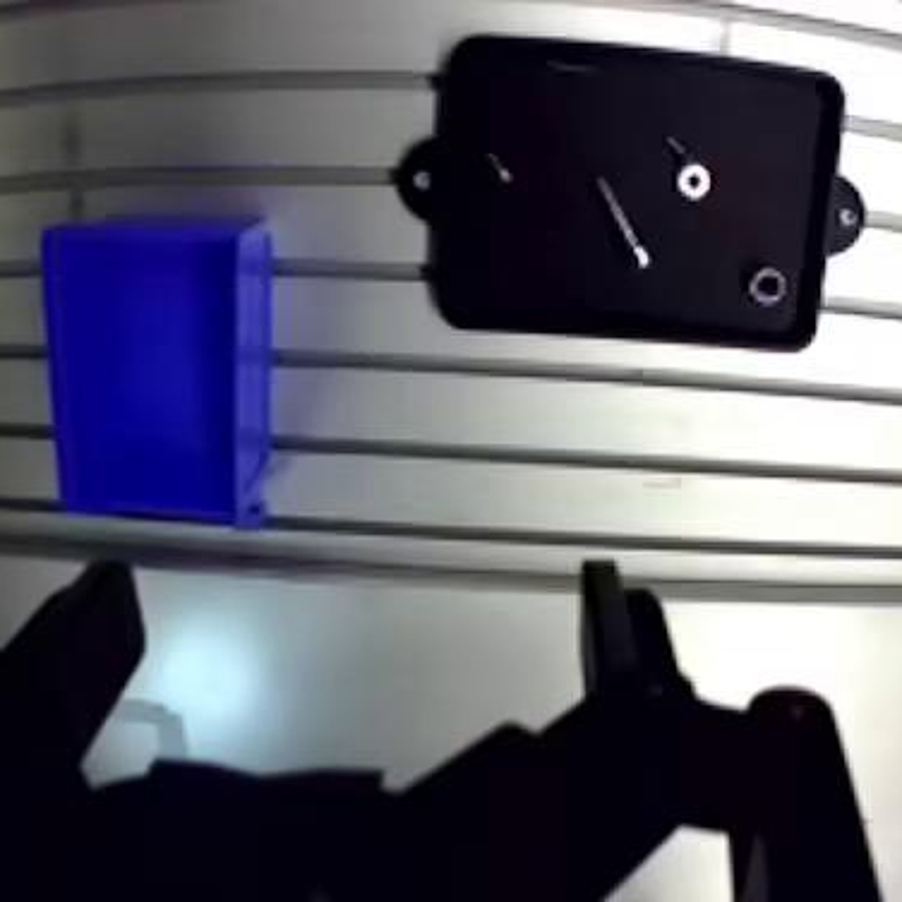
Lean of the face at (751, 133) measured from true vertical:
89 degrees
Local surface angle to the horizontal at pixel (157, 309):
2 degrees
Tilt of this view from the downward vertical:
20 degrees
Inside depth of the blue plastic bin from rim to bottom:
7.0 centimetres
